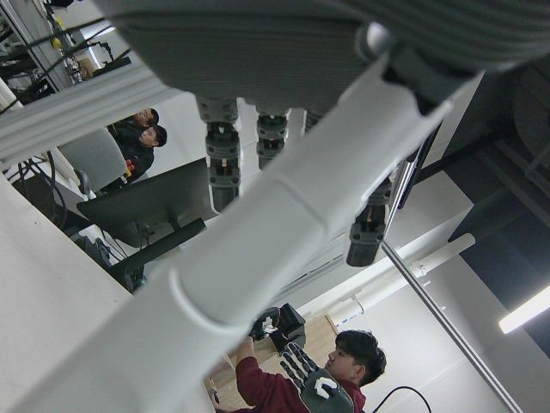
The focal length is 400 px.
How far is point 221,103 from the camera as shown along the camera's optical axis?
14.8 cm

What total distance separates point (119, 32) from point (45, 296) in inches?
23.13

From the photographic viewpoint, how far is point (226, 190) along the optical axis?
211mm

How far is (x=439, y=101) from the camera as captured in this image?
0.257 ft

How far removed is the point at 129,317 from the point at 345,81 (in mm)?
73

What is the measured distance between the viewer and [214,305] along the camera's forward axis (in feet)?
0.224

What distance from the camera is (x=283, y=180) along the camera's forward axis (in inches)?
2.78

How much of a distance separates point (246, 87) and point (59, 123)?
0.563 m

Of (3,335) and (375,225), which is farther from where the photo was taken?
(3,335)

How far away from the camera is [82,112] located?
56.9cm

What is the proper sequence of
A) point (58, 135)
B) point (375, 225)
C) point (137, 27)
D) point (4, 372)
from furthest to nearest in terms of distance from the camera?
1. point (58, 135)
2. point (4, 372)
3. point (375, 225)
4. point (137, 27)

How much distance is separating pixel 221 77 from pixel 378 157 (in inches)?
1.84

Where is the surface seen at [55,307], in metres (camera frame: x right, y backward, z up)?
(-0.323, -0.580, -0.150)

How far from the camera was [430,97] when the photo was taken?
77mm

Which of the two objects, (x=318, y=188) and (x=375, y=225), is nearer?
(x=318, y=188)

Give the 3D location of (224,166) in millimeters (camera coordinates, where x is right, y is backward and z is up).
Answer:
(-26, -202, 20)

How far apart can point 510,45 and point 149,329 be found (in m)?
0.078

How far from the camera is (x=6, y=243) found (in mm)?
526

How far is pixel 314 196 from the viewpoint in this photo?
2.74 inches

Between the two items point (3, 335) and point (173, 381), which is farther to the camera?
point (3, 335)

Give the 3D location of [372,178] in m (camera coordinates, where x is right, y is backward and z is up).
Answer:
(0.018, -0.075, 0.005)

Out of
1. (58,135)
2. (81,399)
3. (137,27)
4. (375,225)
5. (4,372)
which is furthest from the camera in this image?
(58,135)

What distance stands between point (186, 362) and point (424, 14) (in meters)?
0.070
